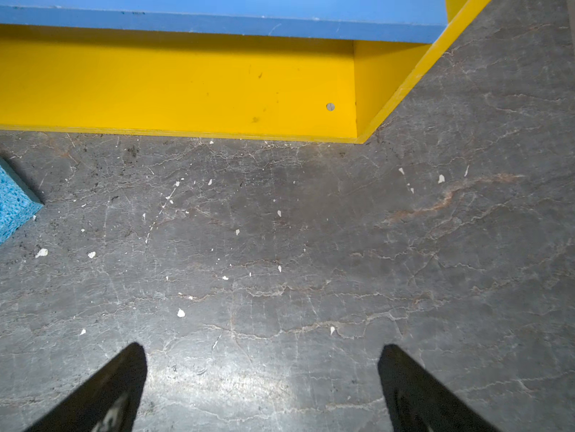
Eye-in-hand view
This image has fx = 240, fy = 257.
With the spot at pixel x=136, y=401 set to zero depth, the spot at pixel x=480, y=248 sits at 21.1 cm.
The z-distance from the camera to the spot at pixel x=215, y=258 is 25.4 cm.
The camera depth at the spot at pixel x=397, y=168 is 29.7 cm.
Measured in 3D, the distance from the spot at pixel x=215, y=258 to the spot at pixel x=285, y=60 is 23.2 cm.
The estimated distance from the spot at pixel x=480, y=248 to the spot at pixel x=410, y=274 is 8.8 cm.
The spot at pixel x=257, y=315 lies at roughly 25.0 cm from the camera.
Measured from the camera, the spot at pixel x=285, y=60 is 29.1 cm away.
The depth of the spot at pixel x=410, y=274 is 27.7 cm.
